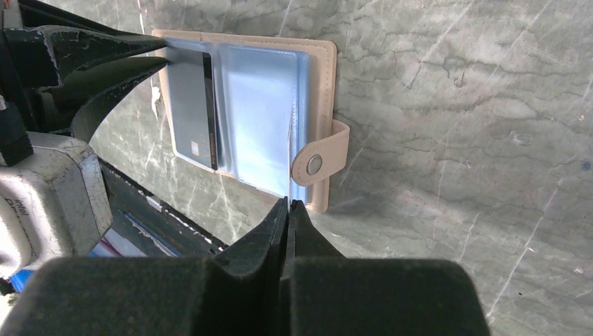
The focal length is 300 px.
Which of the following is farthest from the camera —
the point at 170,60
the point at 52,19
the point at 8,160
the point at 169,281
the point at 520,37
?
the point at 170,60

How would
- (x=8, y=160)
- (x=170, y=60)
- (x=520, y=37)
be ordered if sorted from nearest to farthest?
(x=8, y=160) → (x=520, y=37) → (x=170, y=60)

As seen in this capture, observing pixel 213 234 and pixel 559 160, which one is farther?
pixel 213 234

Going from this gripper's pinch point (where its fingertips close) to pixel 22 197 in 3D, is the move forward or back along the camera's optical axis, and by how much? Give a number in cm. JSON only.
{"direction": "back", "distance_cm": 6.9}

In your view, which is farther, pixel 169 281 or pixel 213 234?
pixel 213 234

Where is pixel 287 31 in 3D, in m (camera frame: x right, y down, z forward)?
(-0.008, -0.074, 0.166)

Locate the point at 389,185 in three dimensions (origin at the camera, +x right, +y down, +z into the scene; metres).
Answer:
(0.048, 0.010, 0.167)

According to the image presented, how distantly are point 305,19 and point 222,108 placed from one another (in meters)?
0.084

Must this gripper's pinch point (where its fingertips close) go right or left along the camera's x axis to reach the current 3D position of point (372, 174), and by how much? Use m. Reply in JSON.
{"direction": "right", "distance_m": 0.045}

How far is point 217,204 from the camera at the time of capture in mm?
276

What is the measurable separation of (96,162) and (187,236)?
0.835 ft

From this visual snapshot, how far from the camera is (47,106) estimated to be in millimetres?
146

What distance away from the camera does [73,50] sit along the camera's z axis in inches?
5.63

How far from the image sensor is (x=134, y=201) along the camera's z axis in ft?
1.271

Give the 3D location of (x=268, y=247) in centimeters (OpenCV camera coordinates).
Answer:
(-0.9, 2.3, 8.5)

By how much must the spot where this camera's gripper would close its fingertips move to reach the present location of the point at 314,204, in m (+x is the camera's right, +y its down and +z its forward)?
(0.014, 0.006, 0.047)

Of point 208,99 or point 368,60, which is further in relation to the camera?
point 208,99

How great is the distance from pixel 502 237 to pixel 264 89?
14.6 centimetres

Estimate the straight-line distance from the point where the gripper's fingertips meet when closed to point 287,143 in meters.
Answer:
0.049

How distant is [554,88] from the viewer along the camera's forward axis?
0.364 feet

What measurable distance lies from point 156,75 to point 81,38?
106 mm

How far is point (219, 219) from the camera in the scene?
0.931 feet

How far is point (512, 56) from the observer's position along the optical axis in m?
0.114

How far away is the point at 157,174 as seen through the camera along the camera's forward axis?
32.3cm

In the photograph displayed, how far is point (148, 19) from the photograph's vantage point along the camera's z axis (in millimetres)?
230

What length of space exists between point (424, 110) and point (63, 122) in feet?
0.554

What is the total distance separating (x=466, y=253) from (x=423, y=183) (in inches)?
1.71
